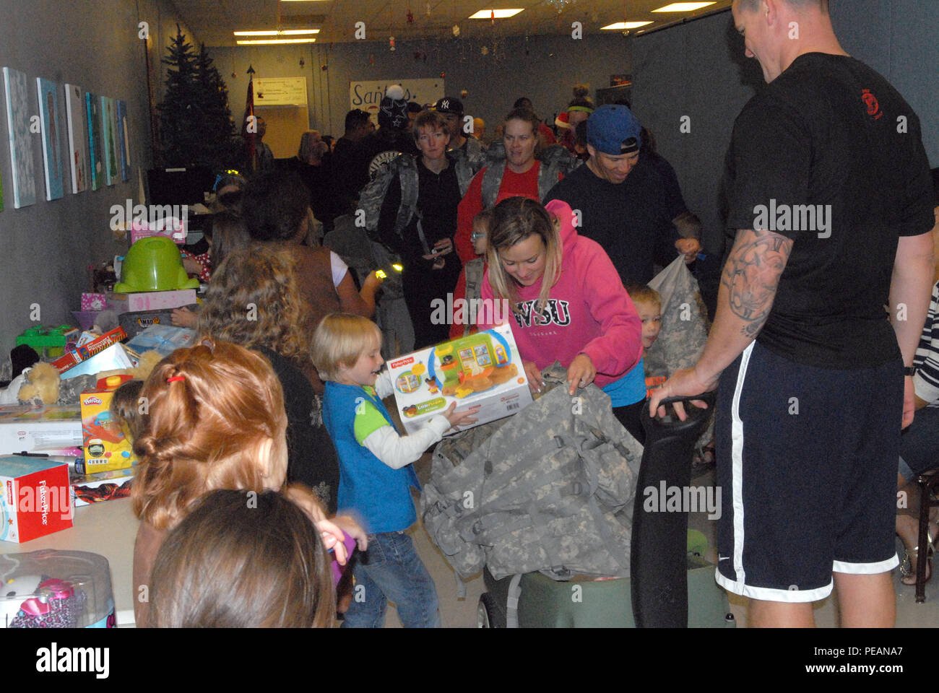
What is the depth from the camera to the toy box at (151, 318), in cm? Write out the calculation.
Opposite edges: (118, 317), (196, 308)
Physical span across the line of sight ≈ 32.0 cm
Apparent span = sqrt((196 - 118)^2 + (317 - 308)^2) = 79 px
Focal length ≈ 850 px
Distance = focal length * physical span / apparent span = 850 * 32.0 / 79 = 344.3 cm
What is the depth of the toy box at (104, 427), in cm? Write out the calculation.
Opposite edges: (105, 377), (110, 471)
Physical span across the line of sight ≈ 24.8 cm
Apparent span = sqrt((110 - 105)^2 + (471 - 377)^2) = 94 px
Distance = focal length * physical span / apparent span = 850 * 24.8 / 94 = 224.3 cm
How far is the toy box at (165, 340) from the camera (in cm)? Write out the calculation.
Opposite edges: (132, 338), (192, 344)
Physical span across the line of sight ≈ 21.4 cm
Apparent span = sqrt((192 - 132)^2 + (344 - 338)^2) = 60 px
Distance = focal length * physical span / apparent span = 850 * 21.4 / 60 = 303.2 cm
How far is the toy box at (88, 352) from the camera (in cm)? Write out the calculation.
Opposite edges: (54, 367), (124, 330)
Physical span across the line of sight ≈ 25.6 cm
Apparent span = sqrt((124 - 54)^2 + (367 - 330)^2) = 79 px
Distance = focal length * physical span / apparent span = 850 * 25.6 / 79 = 275.4 cm
